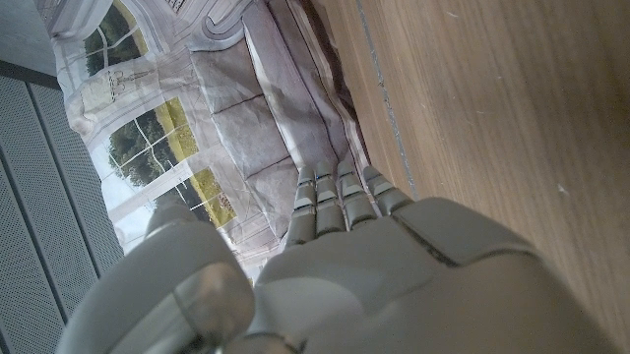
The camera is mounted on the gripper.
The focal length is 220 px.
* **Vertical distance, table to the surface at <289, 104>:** 7 in
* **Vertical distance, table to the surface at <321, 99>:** 3 in
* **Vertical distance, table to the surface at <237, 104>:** 12 in
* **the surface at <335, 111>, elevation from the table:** 2 in
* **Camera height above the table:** 5 in
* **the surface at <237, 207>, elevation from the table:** 15 in
